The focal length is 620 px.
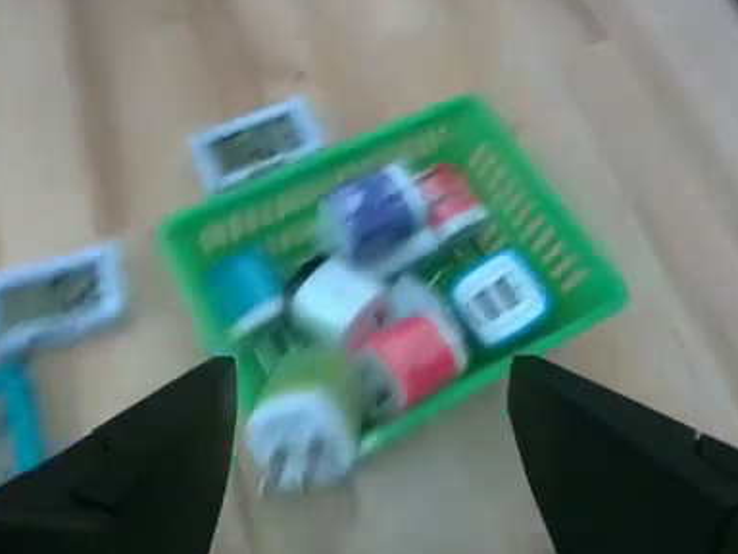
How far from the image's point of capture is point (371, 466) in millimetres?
257

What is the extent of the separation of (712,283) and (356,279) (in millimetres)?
186

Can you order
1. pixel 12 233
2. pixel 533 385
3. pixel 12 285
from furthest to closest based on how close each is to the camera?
1. pixel 12 233
2. pixel 12 285
3. pixel 533 385

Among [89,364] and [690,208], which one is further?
[690,208]

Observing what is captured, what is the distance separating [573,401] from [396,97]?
278mm

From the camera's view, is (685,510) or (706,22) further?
(706,22)

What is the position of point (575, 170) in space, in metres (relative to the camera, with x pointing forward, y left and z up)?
(0.332, -0.107, 0.056)

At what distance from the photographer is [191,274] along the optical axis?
9.13 inches

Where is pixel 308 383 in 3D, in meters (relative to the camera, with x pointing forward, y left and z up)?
(0.191, 0.019, -0.033)

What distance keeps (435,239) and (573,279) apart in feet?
0.193

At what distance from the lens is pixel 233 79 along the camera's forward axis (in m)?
0.332

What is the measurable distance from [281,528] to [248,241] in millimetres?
116

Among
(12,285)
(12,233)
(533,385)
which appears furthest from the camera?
(12,233)

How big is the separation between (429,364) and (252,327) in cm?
7.2

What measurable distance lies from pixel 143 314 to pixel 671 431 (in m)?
0.237

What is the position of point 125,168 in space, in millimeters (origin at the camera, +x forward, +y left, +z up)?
(302, 122, 54)

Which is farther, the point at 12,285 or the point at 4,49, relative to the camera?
the point at 4,49

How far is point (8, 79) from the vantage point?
31.6 cm

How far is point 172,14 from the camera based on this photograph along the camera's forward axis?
0.348 metres

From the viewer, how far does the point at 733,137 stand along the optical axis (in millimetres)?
353

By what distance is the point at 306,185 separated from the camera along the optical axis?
256 mm

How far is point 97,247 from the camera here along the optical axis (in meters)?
0.282

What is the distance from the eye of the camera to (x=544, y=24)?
375mm
